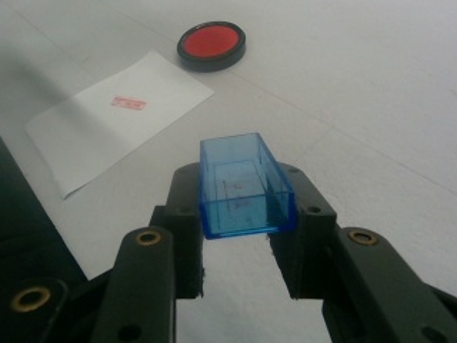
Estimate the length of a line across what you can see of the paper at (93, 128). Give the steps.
Actual size ≈ 14.8 cm
Opposite edges: (46, 159), (182, 72)
Size in pixels = √((182 − 46)² + (159 − 72)²) = 161 px
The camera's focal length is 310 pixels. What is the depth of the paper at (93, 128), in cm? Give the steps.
Distance = focal length × actual size / size in pixels = 310 × 14.8 / 161 = 28.5 cm
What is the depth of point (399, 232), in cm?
18.2
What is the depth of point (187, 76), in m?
0.299
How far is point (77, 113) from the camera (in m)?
0.293
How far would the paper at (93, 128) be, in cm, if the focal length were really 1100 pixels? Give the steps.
Distance = focal length × actual size / size in pixels = 1100 × 14.8 / 161 = 101.1 cm
